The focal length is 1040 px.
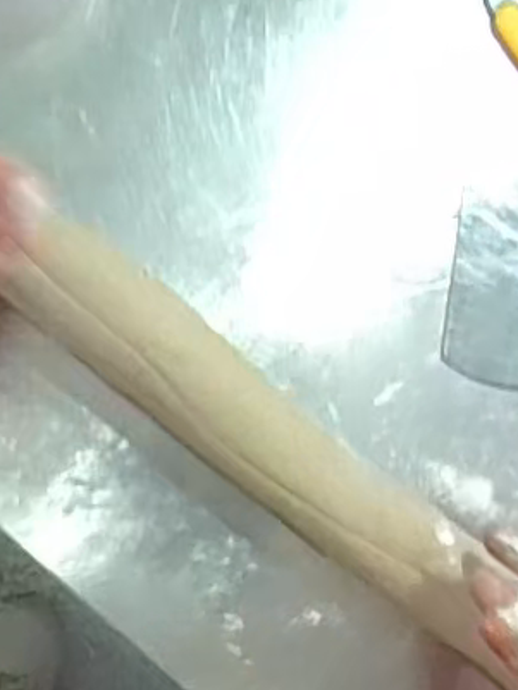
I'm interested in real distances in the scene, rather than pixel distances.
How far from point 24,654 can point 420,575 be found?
0.857 meters

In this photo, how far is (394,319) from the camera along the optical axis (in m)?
0.567

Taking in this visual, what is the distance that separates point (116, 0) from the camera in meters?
0.571

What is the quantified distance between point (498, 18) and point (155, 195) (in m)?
0.212

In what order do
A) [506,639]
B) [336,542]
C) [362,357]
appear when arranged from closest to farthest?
[506,639] → [336,542] → [362,357]

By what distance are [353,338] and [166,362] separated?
0.113m

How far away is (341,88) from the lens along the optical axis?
587mm

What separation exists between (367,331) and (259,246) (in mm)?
74

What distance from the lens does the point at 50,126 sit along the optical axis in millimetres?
565

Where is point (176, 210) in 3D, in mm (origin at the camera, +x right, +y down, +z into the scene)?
(-44, -71, 569)

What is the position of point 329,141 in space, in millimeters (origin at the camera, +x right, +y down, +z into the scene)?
(39, -110, 586)

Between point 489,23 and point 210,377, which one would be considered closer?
point 210,377

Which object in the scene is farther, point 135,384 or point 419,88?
point 419,88

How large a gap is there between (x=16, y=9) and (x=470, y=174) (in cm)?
25.0

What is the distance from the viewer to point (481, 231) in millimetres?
581

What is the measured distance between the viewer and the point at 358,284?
1.868 feet

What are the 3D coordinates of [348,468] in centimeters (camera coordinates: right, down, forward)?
(4.4, 6.0, 50.2)

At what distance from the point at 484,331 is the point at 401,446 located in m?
0.079

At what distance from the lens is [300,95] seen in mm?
585

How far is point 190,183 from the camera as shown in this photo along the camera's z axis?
0.572 metres

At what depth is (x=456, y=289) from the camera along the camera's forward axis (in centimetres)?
57.3

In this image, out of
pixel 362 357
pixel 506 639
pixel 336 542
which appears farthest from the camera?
pixel 362 357
